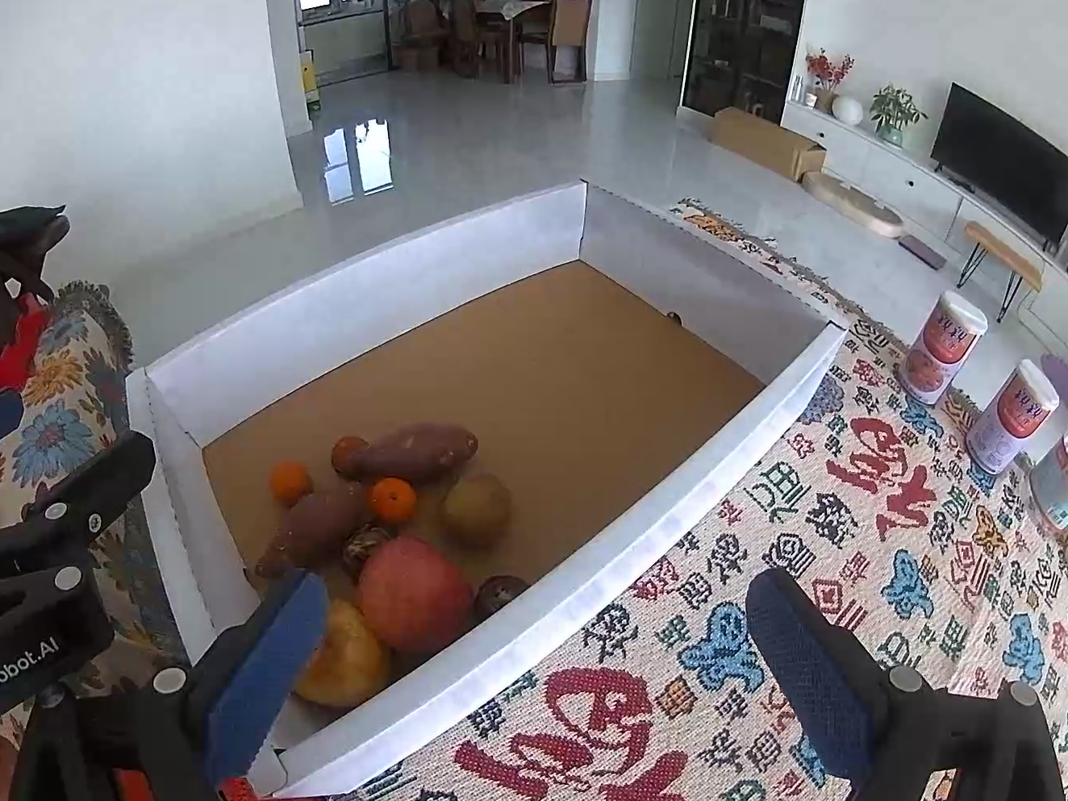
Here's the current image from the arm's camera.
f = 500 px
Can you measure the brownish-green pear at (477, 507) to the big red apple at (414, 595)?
The distance is about 7.4 cm.
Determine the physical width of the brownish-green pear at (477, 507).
It measures about 4.5 cm.
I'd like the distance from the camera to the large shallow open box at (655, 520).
Estimated at 23.3 cm.
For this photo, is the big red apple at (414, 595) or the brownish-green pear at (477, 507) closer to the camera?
The closer one is the big red apple.
